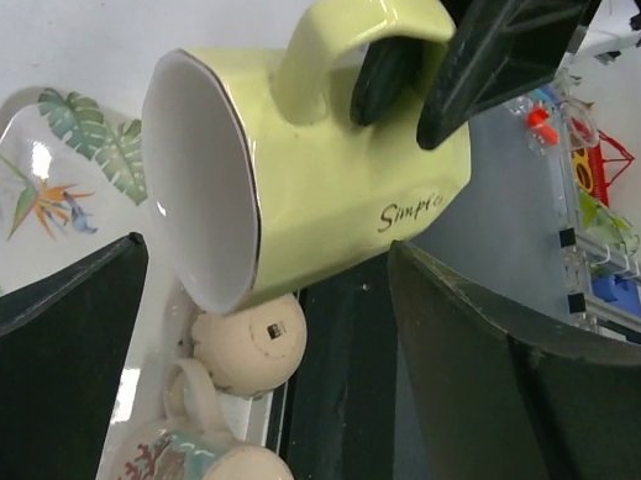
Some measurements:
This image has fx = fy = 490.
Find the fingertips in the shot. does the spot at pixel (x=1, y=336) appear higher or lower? Lower.
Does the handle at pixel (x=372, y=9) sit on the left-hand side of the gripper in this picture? No.
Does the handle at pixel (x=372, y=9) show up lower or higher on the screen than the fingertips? Higher.
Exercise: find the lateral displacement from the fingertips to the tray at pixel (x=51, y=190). Left: 19.8 cm.
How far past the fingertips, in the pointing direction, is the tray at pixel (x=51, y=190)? 18.5 cm.
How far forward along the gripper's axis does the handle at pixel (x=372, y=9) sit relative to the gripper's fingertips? 1.9 cm.
